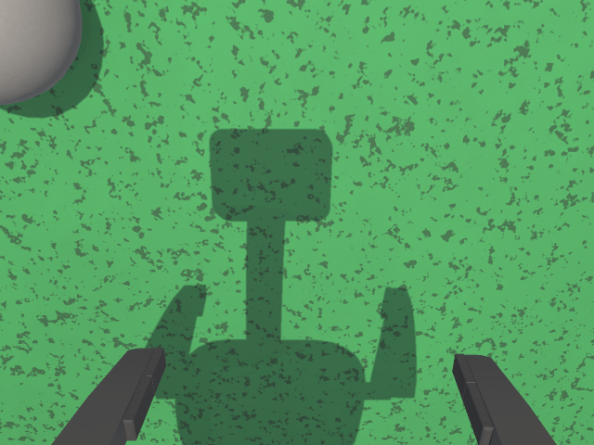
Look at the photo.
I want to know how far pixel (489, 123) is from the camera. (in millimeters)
200 millimeters

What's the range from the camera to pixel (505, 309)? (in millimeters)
237 millimeters

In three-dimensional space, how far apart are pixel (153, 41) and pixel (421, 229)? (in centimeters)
13.2 centimeters

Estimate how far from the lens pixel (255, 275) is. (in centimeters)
22.9 centimeters

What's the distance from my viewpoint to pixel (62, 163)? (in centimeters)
20.7 centimeters

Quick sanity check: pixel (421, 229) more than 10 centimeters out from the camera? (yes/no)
Yes

